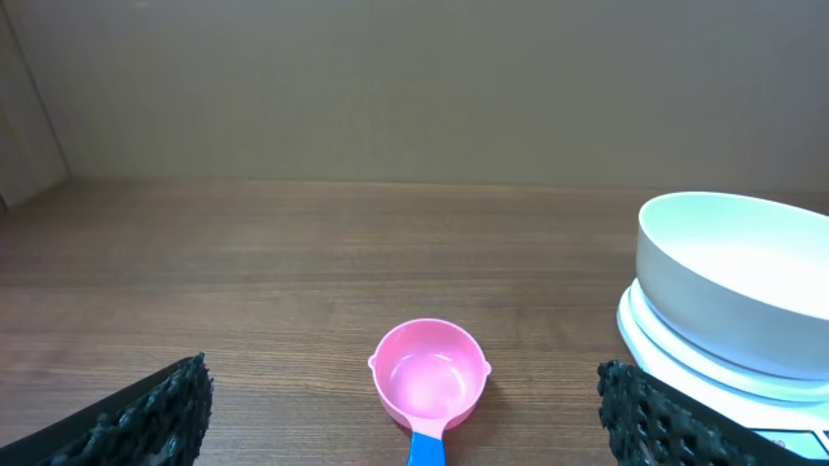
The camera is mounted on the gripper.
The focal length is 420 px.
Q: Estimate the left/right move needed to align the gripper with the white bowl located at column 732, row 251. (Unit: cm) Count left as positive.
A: -26.9
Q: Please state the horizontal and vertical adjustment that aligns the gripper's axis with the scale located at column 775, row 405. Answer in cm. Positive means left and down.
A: -22.8, 14.1
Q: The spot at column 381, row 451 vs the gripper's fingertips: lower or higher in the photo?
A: lower
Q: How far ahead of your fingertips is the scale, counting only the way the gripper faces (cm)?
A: 11.9
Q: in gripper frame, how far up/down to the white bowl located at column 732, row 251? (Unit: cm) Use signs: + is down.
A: 9.7
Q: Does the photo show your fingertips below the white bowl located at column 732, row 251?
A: yes
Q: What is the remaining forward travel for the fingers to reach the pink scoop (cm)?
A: 16.1
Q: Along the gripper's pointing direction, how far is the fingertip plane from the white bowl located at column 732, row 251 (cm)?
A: 24.1
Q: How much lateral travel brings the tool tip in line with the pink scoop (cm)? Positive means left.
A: -1.2
